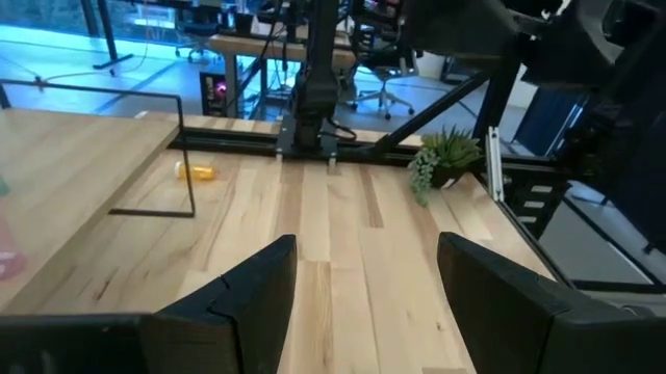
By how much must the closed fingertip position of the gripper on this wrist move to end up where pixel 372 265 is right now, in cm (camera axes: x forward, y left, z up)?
(35.1, -3.8, -8.4)

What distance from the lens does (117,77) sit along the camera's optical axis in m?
3.254

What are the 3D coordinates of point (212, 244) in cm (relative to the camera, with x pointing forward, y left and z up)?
(45.8, 16.8, -7.4)

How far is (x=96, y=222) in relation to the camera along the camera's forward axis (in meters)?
0.266

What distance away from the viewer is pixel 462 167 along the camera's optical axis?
0.636 meters

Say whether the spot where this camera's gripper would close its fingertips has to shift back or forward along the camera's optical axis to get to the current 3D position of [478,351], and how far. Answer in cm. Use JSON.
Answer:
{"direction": "back", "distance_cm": 2.7}

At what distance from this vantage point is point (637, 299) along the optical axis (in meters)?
1.711

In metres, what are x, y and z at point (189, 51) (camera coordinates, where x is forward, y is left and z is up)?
(3.750, 1.642, 1.558)

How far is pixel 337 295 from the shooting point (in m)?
0.409

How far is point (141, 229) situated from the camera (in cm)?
46.6

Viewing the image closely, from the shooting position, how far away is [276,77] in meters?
3.131

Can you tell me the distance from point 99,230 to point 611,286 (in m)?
2.252

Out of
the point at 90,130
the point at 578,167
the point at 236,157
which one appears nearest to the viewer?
the point at 90,130

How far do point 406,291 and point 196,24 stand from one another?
3921 millimetres

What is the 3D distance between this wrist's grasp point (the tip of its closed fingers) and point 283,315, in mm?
35

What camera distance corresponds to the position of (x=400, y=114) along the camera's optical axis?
132.86 inches

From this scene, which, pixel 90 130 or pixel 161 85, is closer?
pixel 90 130

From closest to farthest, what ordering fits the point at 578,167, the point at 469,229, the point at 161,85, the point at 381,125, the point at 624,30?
the point at 624,30
the point at 469,229
the point at 578,167
the point at 381,125
the point at 161,85

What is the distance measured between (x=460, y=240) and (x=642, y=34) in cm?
22.0

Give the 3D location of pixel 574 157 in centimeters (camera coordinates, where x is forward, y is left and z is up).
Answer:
(74.9, -53.5, 7.4)

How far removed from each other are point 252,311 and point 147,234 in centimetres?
46.4

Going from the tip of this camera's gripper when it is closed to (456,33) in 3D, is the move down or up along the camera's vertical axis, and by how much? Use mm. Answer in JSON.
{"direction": "up", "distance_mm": 105}

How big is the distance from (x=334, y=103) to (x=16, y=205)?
494 millimetres

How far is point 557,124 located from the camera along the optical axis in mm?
2822

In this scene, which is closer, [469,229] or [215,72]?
[469,229]

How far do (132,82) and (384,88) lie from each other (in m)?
2.455
